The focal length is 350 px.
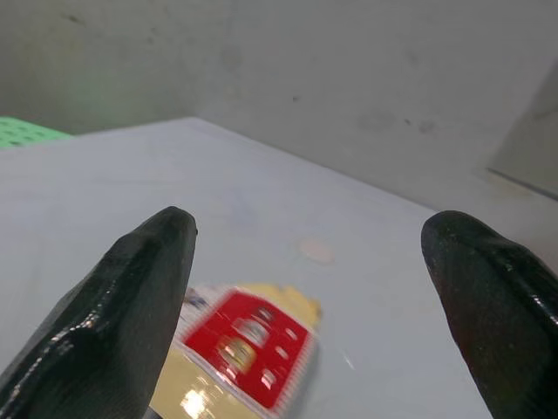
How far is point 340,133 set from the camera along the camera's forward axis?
84.8 cm

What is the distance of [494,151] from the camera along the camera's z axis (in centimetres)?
80.7

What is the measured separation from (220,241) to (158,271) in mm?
308

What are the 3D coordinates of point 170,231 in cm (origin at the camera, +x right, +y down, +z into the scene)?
(-2.5, 0.6, 8.2)

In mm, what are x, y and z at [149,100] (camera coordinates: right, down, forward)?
(-335, -268, 911)

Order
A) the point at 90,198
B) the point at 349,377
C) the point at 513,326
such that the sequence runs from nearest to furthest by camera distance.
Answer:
the point at 513,326, the point at 349,377, the point at 90,198

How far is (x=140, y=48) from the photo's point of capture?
876mm

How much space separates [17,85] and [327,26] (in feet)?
2.90

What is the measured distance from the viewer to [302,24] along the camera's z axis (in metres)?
0.82

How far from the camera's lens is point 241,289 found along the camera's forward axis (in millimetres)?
282

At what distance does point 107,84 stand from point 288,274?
0.82 metres

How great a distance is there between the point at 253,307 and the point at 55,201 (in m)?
0.23

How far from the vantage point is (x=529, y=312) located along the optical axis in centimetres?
6.2

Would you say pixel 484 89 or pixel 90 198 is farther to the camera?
pixel 484 89

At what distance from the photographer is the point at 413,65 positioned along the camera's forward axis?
81.3 cm

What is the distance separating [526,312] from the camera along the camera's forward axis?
0.06 m

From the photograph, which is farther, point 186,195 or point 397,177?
point 397,177

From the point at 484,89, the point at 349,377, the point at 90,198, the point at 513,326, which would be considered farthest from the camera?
the point at 484,89

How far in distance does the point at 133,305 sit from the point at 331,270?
34.8 cm

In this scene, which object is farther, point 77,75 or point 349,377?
point 77,75

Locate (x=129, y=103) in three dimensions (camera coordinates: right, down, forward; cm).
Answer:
(-39.3, -26.5, 92.5)

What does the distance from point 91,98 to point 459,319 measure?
1.07 meters

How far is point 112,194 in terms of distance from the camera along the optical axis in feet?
1.29
